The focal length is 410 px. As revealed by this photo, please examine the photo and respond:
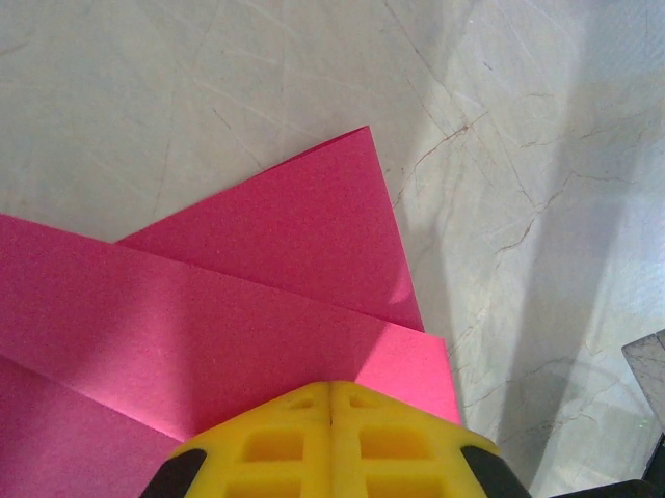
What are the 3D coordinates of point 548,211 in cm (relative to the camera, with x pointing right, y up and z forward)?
(8.8, 1.6, 16.2)

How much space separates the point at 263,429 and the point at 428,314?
0.208ft

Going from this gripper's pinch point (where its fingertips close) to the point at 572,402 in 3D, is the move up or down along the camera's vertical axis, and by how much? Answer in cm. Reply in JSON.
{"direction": "down", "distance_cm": 3.9}

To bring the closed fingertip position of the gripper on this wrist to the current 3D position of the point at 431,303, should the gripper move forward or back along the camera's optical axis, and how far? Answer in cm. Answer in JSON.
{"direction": "forward", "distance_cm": 2.6}

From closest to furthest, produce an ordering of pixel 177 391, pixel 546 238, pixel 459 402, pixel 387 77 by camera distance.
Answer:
pixel 177 391
pixel 387 77
pixel 459 402
pixel 546 238

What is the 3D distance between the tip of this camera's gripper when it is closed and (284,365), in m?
0.02

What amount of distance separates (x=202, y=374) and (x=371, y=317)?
4.1 centimetres

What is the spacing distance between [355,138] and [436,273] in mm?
49

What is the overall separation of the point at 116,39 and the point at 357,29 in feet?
0.17

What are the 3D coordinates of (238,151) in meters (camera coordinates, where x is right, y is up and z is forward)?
(-0.017, 0.018, 0.076)

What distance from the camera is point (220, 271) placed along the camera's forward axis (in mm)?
73

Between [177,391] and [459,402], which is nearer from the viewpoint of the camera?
[177,391]

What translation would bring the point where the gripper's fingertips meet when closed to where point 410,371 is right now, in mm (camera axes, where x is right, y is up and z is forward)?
(22, 3, 16)

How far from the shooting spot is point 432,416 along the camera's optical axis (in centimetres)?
7.3

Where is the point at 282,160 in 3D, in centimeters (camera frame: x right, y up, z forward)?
(-0.9, 1.8, 8.3)

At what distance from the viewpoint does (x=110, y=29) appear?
0.06 m

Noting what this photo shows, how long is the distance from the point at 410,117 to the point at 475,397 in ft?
0.31

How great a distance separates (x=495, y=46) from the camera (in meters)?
0.13

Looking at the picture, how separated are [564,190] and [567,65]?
1.96 inches

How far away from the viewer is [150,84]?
0.215ft

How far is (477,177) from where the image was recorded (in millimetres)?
128

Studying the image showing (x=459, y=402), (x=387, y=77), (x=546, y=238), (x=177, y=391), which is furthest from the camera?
(x=546, y=238)

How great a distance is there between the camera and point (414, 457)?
0.07 metres

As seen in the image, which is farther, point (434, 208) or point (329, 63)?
point (434, 208)

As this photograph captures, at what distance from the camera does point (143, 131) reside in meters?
0.07

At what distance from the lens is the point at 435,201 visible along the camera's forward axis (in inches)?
4.54

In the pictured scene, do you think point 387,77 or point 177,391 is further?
point 387,77
